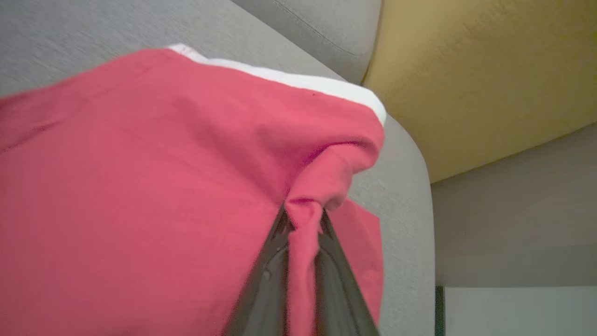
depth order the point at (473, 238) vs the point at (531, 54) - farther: The point at (473, 238).
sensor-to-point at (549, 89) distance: 31.8 centimeters.
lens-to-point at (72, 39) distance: 15.9 centimeters.
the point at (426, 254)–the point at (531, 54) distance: 30.6 centimeters.
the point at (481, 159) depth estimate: 46.6 centimeters.
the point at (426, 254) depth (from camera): 30.8 centimeters.
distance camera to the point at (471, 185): 50.7 centimeters.
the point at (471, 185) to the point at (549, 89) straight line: 23.7 centimeters.
